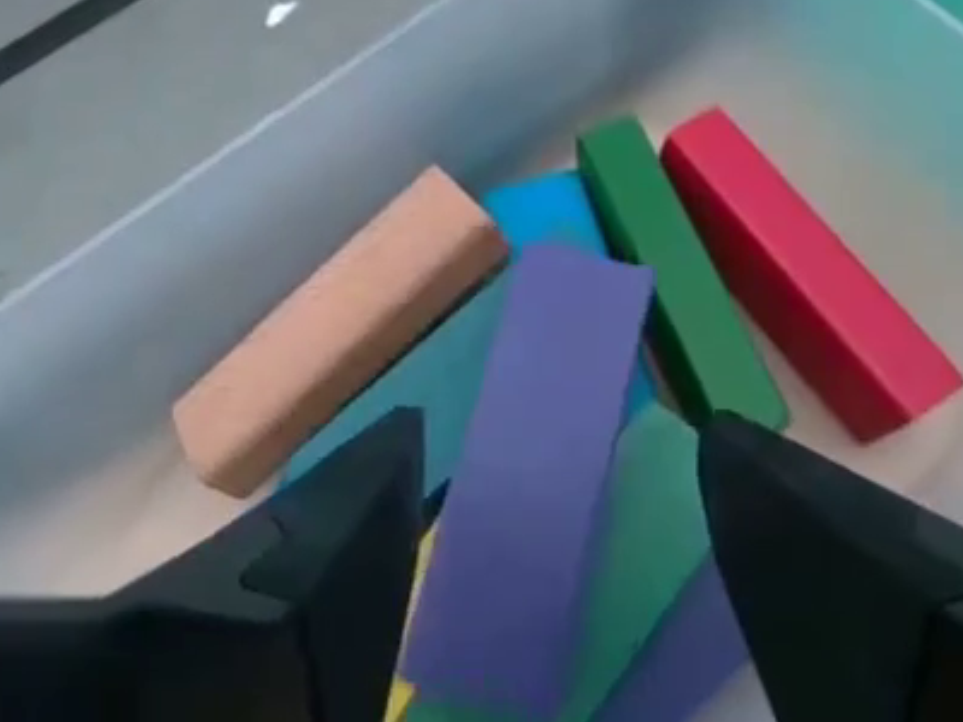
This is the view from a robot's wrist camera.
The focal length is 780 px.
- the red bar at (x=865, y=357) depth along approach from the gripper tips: 4.0 cm
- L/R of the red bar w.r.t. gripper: right
